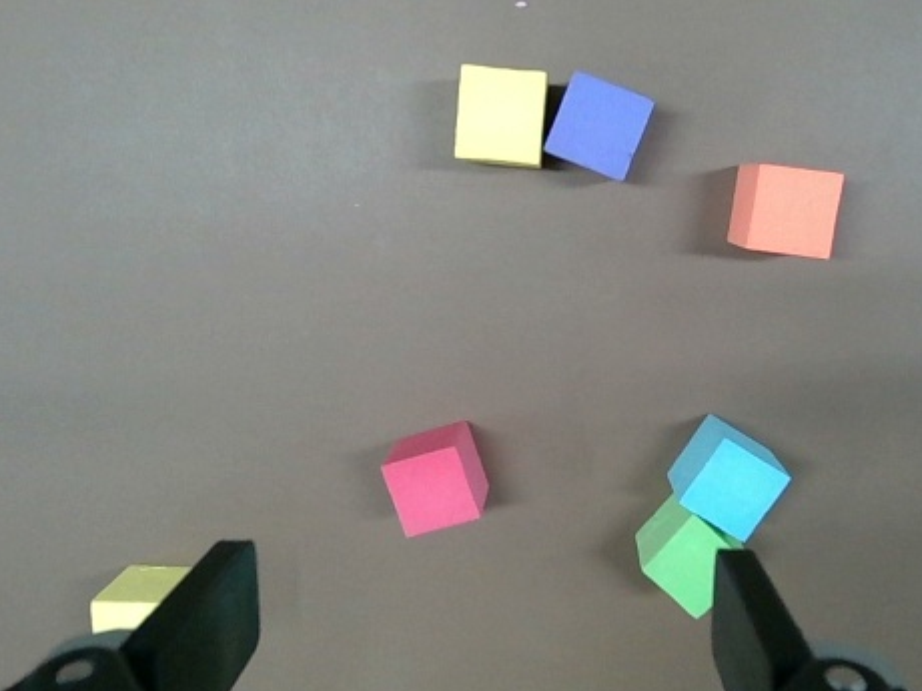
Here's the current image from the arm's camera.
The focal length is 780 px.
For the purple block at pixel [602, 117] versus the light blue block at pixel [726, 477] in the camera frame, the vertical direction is up.
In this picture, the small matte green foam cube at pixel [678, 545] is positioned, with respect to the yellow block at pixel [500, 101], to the right.
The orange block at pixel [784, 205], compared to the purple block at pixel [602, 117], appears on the right side in the image.
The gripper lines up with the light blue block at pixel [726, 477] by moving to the right.
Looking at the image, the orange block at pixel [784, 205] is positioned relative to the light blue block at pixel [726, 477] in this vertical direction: up.
